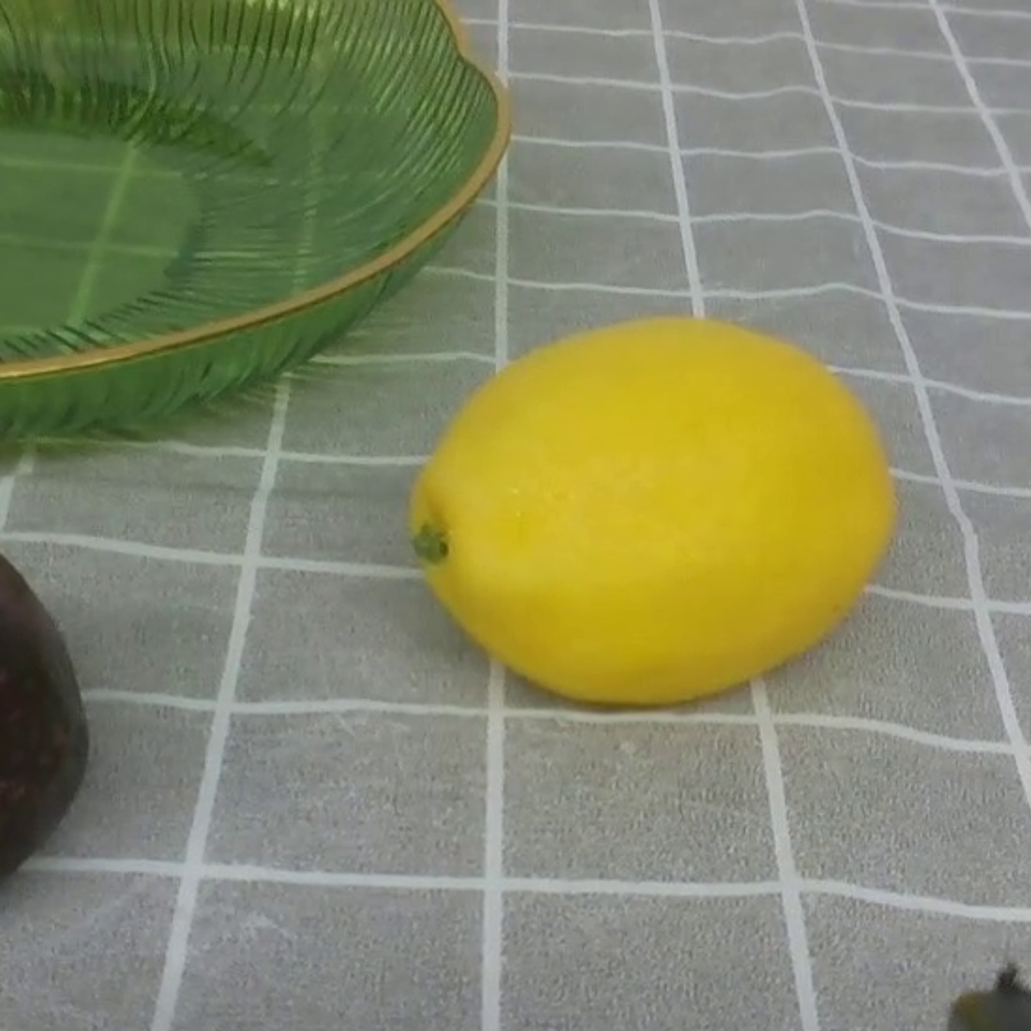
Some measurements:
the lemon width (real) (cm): 8.2
